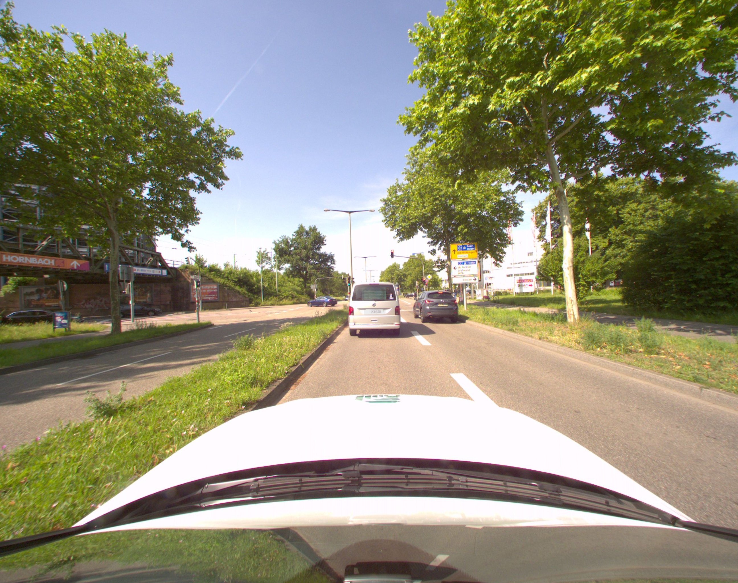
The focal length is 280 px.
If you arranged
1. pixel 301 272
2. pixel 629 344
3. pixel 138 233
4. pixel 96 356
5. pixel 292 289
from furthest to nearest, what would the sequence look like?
pixel 301 272 → pixel 292 289 → pixel 138 233 → pixel 96 356 → pixel 629 344

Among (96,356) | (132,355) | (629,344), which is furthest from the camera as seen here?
(96,356)

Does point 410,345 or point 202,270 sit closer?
point 410,345

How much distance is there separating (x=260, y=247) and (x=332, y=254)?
106ft

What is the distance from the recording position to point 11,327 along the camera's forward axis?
657 inches

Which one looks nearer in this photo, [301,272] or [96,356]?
[96,356]

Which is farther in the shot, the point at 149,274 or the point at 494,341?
the point at 149,274

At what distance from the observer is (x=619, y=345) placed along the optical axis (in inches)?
238

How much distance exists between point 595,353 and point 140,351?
13103 millimetres

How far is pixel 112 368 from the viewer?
687 centimetres

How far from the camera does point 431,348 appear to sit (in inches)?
292

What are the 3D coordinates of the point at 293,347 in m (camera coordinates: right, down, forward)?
(-1.95, 1.37, 6.68)

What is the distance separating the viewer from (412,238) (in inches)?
906

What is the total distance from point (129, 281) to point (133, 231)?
3186cm

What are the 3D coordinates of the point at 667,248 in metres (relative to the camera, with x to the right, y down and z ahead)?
(13.04, -1.80, 12.27)

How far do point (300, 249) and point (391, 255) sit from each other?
51.2m

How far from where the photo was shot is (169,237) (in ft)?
52.1

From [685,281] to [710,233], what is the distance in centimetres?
198

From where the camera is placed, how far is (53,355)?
837 centimetres

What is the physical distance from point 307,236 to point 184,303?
41.9 metres

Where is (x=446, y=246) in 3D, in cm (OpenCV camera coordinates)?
(624, -373, 2399)

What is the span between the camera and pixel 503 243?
64.2 feet

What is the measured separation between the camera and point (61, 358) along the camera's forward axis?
8294 millimetres
